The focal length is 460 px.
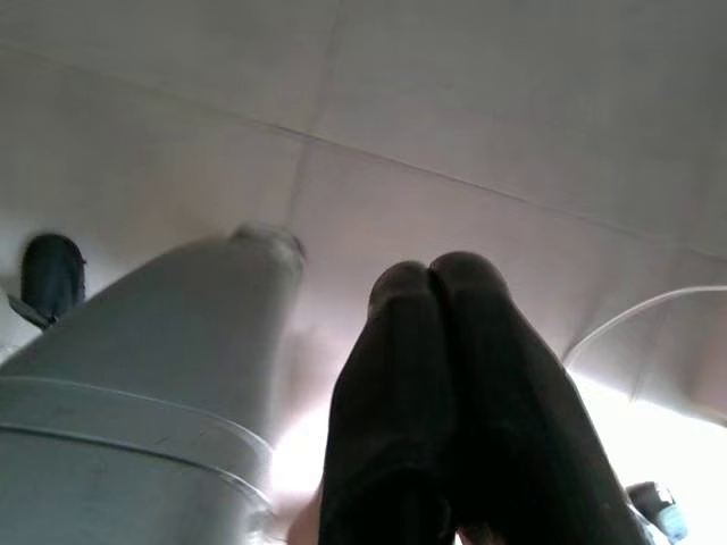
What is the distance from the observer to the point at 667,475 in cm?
68.9

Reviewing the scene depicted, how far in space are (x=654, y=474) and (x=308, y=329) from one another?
1.864 ft

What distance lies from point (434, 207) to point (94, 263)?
45.0 centimetres

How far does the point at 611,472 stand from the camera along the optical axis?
0.06m

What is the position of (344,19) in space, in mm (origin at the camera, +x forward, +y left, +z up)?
(576, 25, 313)

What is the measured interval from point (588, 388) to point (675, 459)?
0.584ft

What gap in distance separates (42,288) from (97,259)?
70 mm

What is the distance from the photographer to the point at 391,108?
0.59 metres

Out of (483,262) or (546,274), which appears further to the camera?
(546,274)

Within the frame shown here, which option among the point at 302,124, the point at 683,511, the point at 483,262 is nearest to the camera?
the point at 483,262

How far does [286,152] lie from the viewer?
0.59 meters

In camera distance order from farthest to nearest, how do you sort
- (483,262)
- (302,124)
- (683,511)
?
(683,511) > (302,124) > (483,262)

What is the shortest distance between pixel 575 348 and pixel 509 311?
0.66 meters

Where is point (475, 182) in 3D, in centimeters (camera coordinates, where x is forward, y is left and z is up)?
(61.2, -14.8, 11.4)

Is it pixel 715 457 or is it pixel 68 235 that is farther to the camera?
pixel 715 457

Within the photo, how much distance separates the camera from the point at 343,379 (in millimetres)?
67

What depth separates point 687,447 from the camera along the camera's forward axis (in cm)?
68.9

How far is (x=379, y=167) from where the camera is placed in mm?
598

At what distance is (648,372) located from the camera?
67.5cm

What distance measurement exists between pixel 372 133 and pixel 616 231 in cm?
37.1

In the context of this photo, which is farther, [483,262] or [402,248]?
[402,248]

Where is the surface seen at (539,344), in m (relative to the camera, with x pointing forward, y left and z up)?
(0.067, -0.025, -0.011)

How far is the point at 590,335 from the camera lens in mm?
654
